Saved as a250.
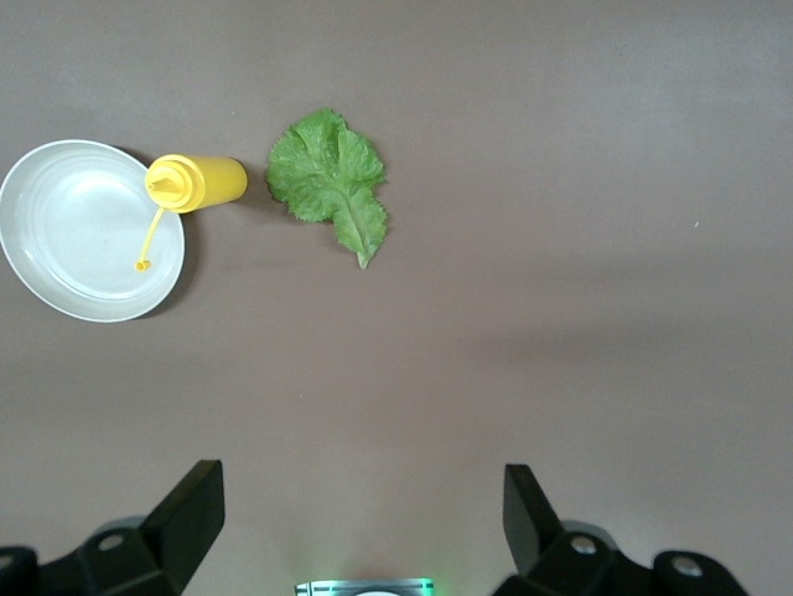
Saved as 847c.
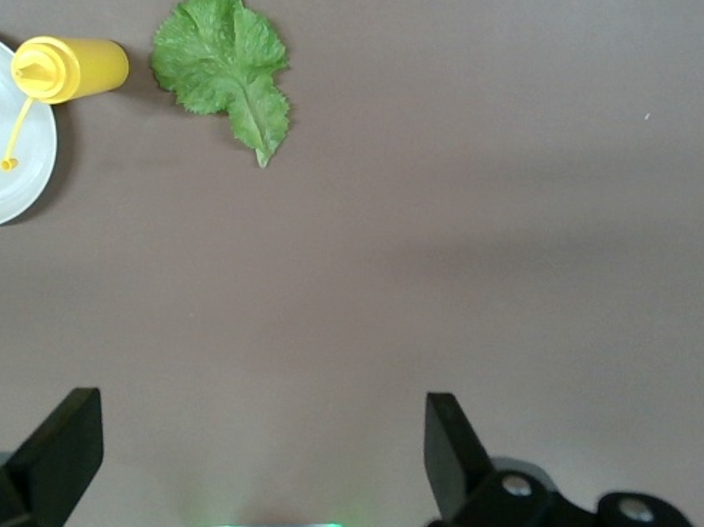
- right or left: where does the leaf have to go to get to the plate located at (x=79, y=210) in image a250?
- Left.
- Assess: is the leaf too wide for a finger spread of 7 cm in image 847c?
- Yep.
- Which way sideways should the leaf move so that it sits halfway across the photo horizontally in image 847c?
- Right.
